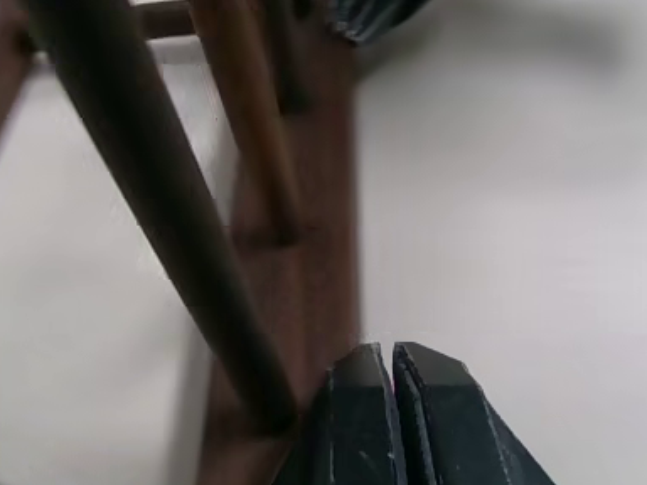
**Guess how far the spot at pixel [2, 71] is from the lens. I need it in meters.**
around 0.19 meters

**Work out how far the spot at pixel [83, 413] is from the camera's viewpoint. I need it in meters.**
around 0.13 meters

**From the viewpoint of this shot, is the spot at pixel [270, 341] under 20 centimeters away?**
yes

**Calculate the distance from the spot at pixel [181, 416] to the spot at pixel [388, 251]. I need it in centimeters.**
around 5 centimeters

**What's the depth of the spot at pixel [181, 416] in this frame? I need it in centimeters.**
around 12 centimeters

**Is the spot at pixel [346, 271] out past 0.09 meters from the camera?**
yes

